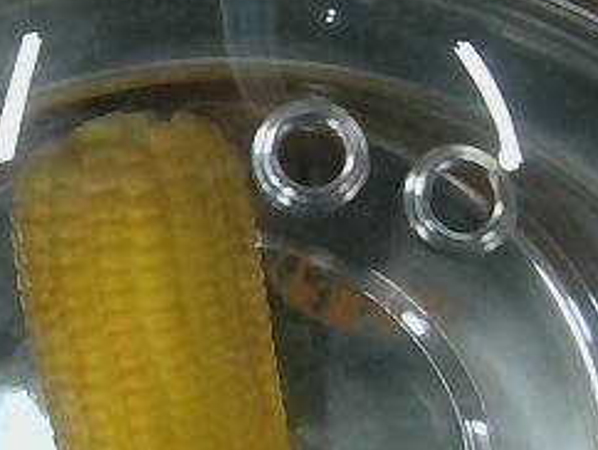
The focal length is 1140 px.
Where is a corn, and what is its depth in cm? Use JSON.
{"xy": [144, 300], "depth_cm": 22.2}
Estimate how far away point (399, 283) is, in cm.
26.2
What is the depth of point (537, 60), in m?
0.177
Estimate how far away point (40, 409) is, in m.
0.286
